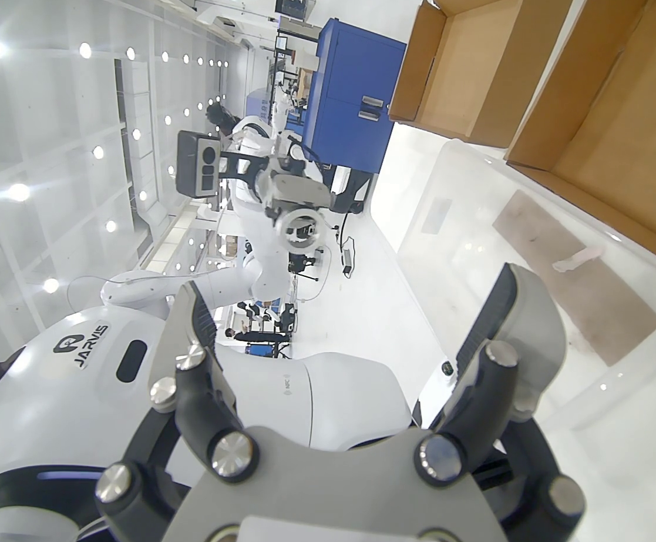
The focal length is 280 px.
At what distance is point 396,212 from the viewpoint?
2.127 feet

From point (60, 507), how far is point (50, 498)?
14mm

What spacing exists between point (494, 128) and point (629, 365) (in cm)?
29.9

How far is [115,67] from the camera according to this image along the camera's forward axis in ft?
14.527

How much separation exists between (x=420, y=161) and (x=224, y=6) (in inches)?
314.15

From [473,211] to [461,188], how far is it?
0.047 meters

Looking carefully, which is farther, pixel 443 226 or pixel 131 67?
pixel 131 67

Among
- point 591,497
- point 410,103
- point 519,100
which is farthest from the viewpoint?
point 410,103

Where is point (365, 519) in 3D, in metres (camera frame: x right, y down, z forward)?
(0.007, 0.046, 0.052)

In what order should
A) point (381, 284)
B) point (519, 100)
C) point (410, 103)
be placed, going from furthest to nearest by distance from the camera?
point (381, 284), point (410, 103), point (519, 100)

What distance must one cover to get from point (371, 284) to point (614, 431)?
6.487 ft

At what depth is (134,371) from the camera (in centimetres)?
37.0

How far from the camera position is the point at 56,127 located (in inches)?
141.66

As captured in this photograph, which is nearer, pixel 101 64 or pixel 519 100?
pixel 519 100

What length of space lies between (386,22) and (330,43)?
189.6 cm

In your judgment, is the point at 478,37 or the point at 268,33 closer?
the point at 478,37

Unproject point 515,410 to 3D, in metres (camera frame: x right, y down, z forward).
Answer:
(0.053, 0.039, 0.076)

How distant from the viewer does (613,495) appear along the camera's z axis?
0.733 feet

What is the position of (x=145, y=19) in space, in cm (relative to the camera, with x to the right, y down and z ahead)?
(-335.4, -461.7, 475.7)

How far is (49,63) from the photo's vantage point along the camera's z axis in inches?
129.17

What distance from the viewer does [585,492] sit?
9.64 inches

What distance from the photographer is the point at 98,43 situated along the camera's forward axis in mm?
3957

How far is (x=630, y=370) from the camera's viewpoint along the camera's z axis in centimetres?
22.7
